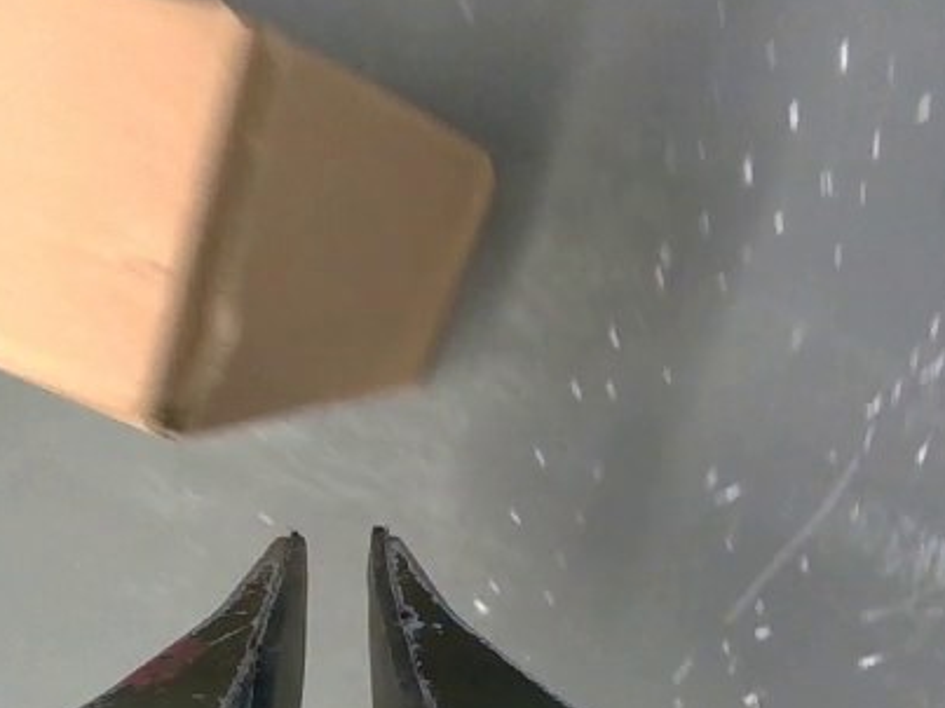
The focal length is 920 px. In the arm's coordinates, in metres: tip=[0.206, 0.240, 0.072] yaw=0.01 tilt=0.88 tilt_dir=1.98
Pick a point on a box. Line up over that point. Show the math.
Box: at (76, 174)
Spot straight below the gripper: (450, 502)
Gap right in the image ~ -0.016 m
Gap up in the image ~ 0.054 m
Image right, in the arm's axes = (cos(yaw), sin(yaw)) = (cos(0.01), sin(0.01)) = (1.000, 0.010)
Image up, in the arm's axes = (-sin(yaw), cos(yaw)) = (-0.010, 1.000)
Move = gap right * image right + gap up * image up = -0.016 * (1.000, 0.010) + 0.054 * (-0.010, 1.000) = (-0.017, 0.054) m
Goal = tip + move = (0.206, 0.240) + (-0.017, 0.054) = (0.189, 0.294) m
Length of the move = sqrt((-0.017)**2 + 0.054**2) = 0.057 m
Already lined up (within 0.02 m)? 0.057 >= 0.02, so no
